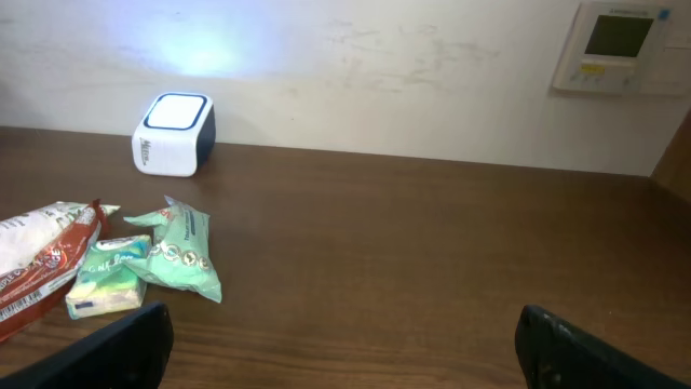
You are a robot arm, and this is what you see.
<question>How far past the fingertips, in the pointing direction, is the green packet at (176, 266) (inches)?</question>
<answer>6.8 in.</answer>
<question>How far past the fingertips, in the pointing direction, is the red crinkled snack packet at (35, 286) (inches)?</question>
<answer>5.8 in.</answer>
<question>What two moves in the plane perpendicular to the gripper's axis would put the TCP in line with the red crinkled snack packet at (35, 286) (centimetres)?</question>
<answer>Left: 24.5 cm, down: 11.1 cm.</answer>
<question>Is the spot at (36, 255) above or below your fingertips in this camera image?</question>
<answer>Above.</answer>
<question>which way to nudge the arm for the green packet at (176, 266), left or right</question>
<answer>Left.</answer>
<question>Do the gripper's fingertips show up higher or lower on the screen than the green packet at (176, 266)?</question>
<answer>Lower.</answer>
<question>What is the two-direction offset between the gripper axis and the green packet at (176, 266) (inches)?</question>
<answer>Left: 5.6 in, down: 4.3 in.</answer>
